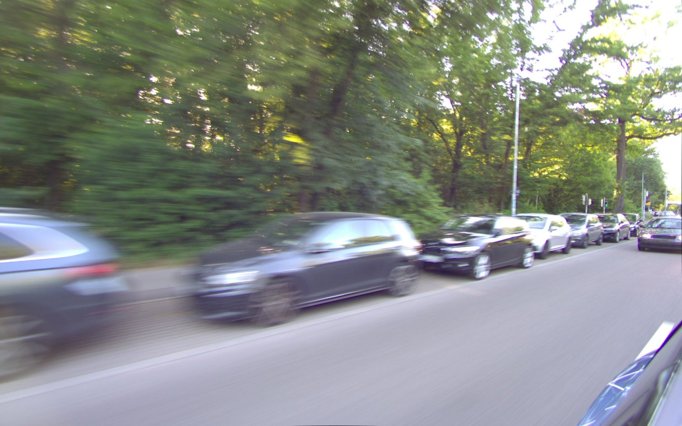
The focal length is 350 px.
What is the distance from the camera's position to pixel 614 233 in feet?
59.2

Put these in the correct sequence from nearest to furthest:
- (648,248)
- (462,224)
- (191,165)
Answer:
(191,165)
(462,224)
(648,248)

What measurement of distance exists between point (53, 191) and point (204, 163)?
25.0 ft

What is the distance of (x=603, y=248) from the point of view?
14.5 m

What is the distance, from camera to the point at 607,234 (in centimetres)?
1811

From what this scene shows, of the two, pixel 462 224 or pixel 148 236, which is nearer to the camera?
pixel 148 236

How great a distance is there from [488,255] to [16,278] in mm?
7974

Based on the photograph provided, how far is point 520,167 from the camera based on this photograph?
2058cm

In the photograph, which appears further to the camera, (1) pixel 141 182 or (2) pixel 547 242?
(2) pixel 547 242

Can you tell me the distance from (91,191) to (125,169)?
89 cm

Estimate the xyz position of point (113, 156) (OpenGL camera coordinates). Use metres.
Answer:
(-5.18, 1.17, -8.20)

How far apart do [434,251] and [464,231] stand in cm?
108

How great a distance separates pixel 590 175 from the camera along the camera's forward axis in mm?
41251

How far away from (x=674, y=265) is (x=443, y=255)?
7432 millimetres

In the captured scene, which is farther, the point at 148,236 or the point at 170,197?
the point at 170,197

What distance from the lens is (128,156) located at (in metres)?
8.35

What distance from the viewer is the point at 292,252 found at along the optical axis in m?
4.89

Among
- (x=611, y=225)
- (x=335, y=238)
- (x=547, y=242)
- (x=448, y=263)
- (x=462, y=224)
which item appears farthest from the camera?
(x=611, y=225)

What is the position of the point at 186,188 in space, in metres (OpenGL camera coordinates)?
(-3.82, 0.50, -8.97)

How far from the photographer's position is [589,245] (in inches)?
592

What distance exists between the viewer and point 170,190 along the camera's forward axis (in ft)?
29.3

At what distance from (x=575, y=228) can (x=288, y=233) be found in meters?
14.6

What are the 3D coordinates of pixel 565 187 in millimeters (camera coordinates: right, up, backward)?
(27530, 2521, -42422)
